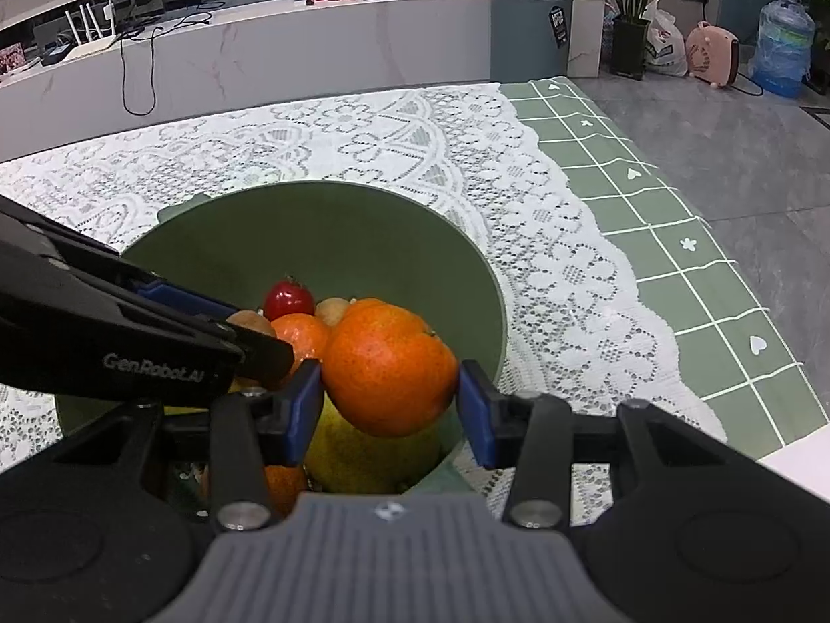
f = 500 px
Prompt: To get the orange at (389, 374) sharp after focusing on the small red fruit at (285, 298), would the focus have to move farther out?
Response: No.

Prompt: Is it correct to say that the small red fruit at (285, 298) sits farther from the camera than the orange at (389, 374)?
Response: Yes.

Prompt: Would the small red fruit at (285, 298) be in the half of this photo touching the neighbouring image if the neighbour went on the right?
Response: No.

